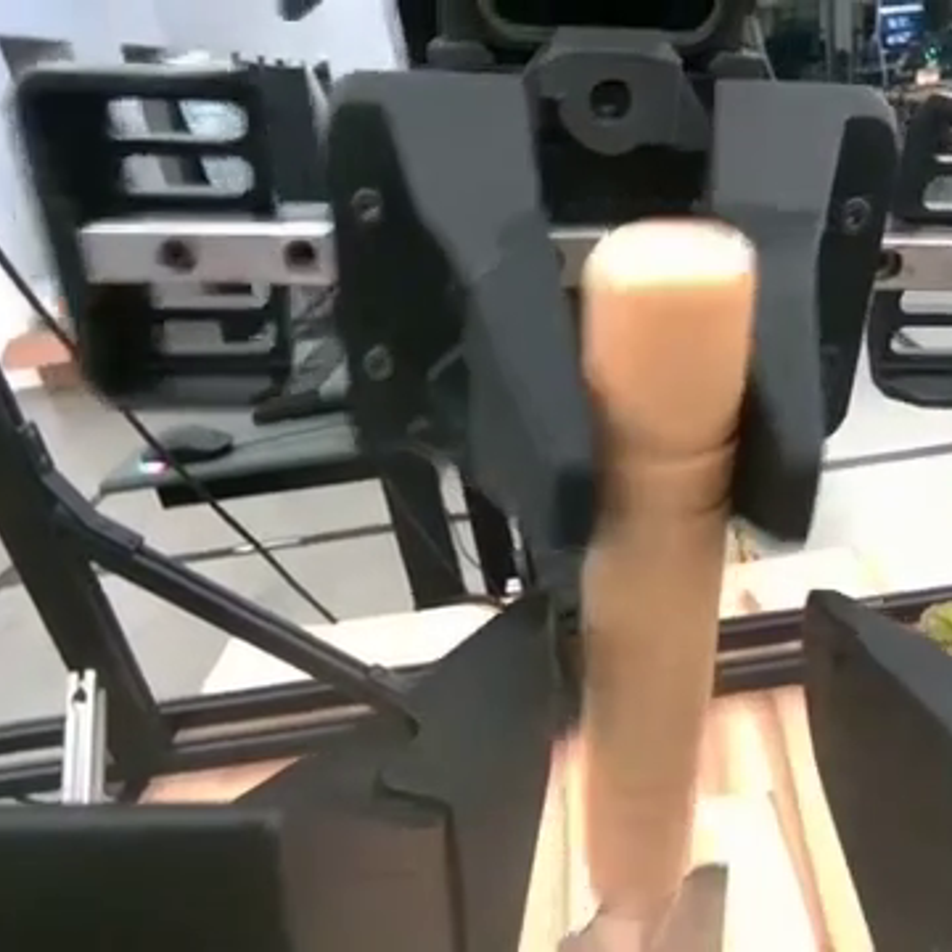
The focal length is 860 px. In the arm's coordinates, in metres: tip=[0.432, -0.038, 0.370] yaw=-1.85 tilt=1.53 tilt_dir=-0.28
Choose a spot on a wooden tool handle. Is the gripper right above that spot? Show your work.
Wooden tool handle: pixel (670, 268)
Spot straight below the gripper: (695, 742)
Gap right in the picture ≈ 0.002 m
Gap up in the picture ≈ -0.015 m (as if seen from straight overhead; perspective puts the point's pixel above the landing spot)
Picture right, in the arm's axes = (cos(yaw), sin(yaw)) = (cos(-1.85), sin(-1.85)) = (-0.276, -0.961)
Picture up, in the arm's axes = (-sin(yaw), cos(yaw)) = (0.961, -0.276)
Move = gap right * picture right + gap up * picture up = 0.002 * (-0.276, -0.961) + (-0.015) * (0.961, -0.276) = (-0.015, 0.002) m
New position = tip + move = (0.432, -0.038) + (-0.015, 0.002) = (0.417, -0.036) m
Distance to move = sqrt((-0.015)^2 + 0.002^2) = 0.015 m
Lined up (within 0.02 m)? 0.015 < 0.02, so yes
